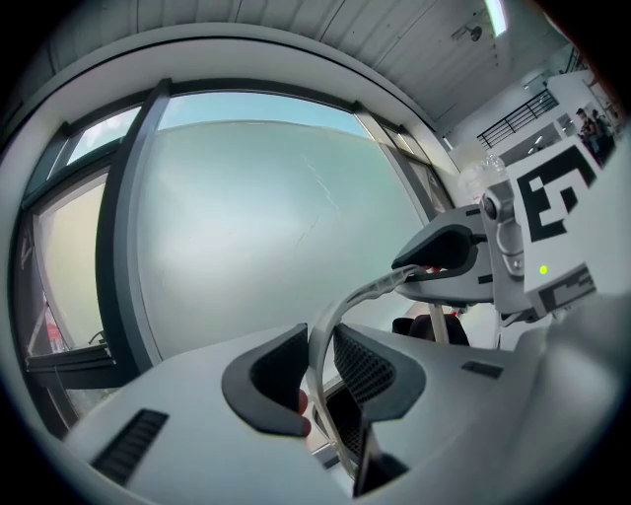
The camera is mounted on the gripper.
Relative to the camera, the container at [348, 304] sits at a depth of 10.4 centimeters.
From the spot at pixel [323, 177] to the container at [348, 304] it is 71.5 centimeters.
The spot at pixel [288, 225] lies at roughly 54.1 centimeters from the camera.
The z-distance from the camera to the spot at pixel [238, 308] is 39.8 centimeters.
The distance between the lens and the spot at pixel [319, 311] is 49.8 centimeters.
